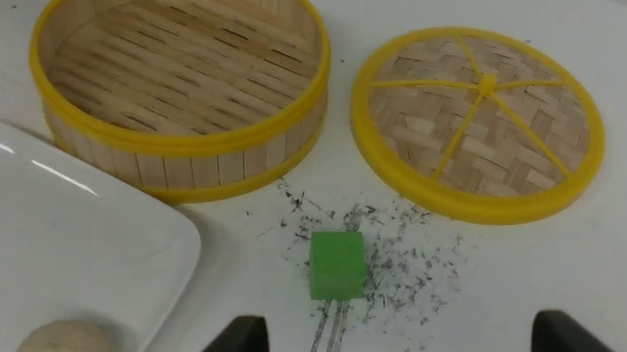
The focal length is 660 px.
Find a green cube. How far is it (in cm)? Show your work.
Pixel: (338, 248)
Edges: (338, 232), (338, 299)
Size in pixels = 299 - 232 = 67 px
Physical size ~ 4.6 cm
Distance = focal length * physical size / size in pixels = 660 * 4.6 / 67 = 45.3 cm
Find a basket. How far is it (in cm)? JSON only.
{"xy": [180, 45], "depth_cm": 55.0}
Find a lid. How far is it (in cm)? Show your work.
Pixel: (479, 127)
Edges: (353, 85), (598, 166)
Size in pixels = sqrt((598 - 353)**2 + (166 - 85)**2) = 258 px
Physical size ~ 21.4 cm
Distance = focal length * physical size / size in pixels = 660 * 21.4 / 258 = 54.7 cm
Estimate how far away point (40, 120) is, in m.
0.517
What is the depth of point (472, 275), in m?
0.480
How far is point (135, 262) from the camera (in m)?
0.444
